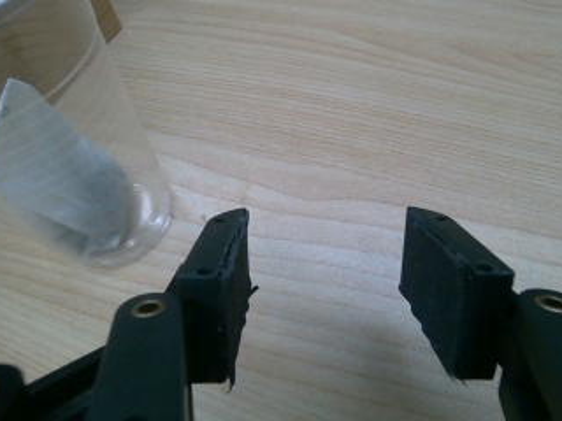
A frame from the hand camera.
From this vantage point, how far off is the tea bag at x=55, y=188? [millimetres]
115 millimetres

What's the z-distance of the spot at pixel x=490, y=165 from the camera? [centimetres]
15.2 centimetres

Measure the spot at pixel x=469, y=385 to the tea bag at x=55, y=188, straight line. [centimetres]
13.6 centimetres

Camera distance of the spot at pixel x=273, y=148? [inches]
6.7 inches

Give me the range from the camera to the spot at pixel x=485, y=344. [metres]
0.071 metres

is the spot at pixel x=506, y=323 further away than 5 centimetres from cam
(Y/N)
Y

